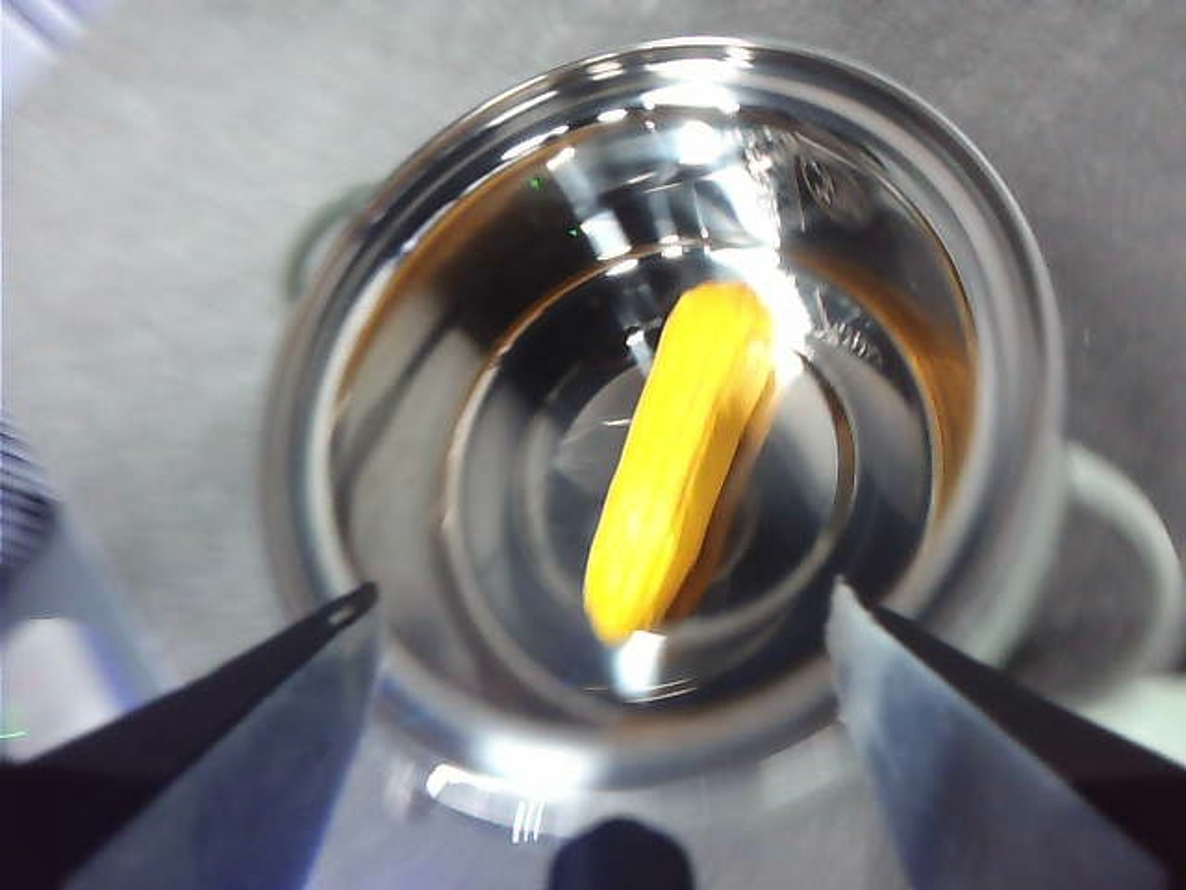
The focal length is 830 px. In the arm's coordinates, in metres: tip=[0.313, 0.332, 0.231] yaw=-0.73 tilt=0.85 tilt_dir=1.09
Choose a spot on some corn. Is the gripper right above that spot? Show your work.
Corn: at (710, 379)
Where the gripper would land: (695, 693)
Offset right in the picture ≈ 0.003 m
Offset up in the picture ≈ 0.110 m
Picture right, in the arm's axes = (cos(yaw), sin(yaw)) = (cos(-0.73), sin(-0.73)) = (0.745, -0.667)
Picture up, in the arm's axes = (-sin(yaw), cos(yaw)) = (0.667, 0.745)
Move = offset right * picture right + offset up * picture up = 0.003 * (0.745, -0.667) + 0.110 * (0.667, 0.745) = (0.076, 0.080) m
Goal = tip + move = (0.313, 0.332) + (0.076, 0.080) = (0.389, 0.412) m
Length of the move = sqrt(0.076^2 + 0.080^2) = 0.110 m
Lined up (within 0.02 m)? 0.110 >= 0.02, so no
